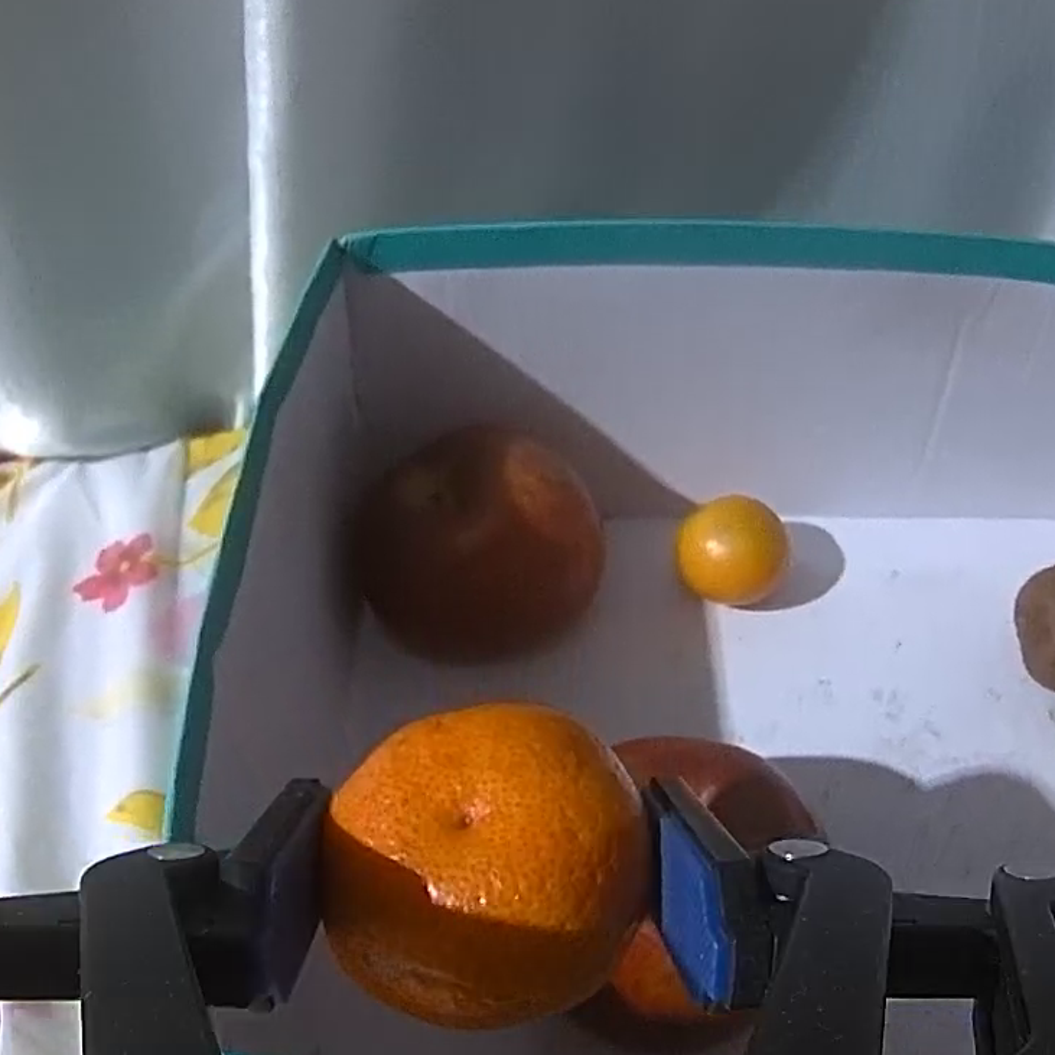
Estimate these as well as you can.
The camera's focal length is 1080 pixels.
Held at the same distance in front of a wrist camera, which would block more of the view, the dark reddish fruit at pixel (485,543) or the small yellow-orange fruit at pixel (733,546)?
the dark reddish fruit

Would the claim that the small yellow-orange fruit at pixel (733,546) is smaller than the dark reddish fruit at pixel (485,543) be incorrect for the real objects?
no

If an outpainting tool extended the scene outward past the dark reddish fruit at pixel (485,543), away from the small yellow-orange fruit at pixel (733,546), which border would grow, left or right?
left

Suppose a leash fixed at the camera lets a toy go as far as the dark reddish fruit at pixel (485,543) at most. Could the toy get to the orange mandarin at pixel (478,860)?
yes

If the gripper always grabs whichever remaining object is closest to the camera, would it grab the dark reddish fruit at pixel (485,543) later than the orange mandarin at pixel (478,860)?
yes

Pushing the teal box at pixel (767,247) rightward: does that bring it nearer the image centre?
no

